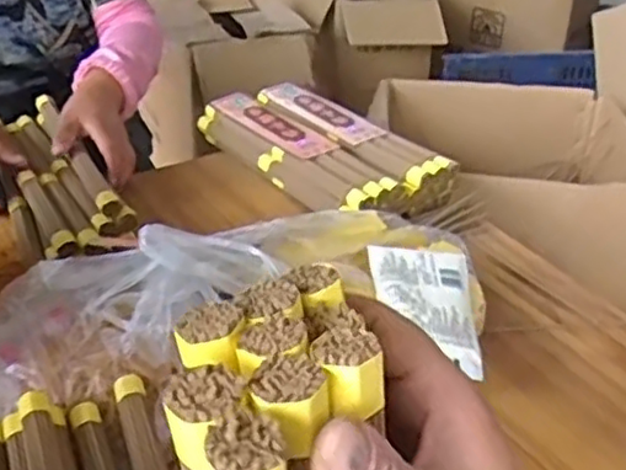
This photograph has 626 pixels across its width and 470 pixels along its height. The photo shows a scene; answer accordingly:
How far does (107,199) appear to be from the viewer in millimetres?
819

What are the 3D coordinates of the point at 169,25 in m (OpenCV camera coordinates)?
(-0.312, -0.456, 1.722)

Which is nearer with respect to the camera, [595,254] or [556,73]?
[595,254]

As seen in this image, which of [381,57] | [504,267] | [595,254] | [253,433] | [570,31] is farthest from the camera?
[570,31]

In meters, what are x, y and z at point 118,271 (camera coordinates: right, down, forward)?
(-0.169, 0.032, 0.691)

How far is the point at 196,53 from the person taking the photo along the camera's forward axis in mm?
1494

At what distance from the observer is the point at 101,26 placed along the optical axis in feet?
3.64

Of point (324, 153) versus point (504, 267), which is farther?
point (324, 153)

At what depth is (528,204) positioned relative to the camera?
3.489 ft

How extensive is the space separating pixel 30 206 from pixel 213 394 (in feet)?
2.32

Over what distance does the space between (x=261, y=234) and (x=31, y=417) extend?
0.25 meters

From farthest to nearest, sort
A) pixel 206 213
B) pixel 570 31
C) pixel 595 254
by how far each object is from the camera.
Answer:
1. pixel 570 31
2. pixel 595 254
3. pixel 206 213

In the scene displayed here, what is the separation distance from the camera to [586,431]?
0.63 m

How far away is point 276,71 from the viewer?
1.55 meters

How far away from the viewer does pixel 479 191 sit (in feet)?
3.54

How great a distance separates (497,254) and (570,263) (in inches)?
11.12

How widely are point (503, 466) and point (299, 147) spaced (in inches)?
27.33

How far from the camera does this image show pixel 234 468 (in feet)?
0.65

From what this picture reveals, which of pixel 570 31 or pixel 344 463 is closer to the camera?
pixel 344 463

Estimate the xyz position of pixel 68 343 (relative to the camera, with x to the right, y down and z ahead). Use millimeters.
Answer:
(-206, 92, 671)

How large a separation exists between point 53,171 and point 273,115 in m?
0.27

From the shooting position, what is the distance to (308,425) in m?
0.22

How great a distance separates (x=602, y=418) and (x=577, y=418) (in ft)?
0.07
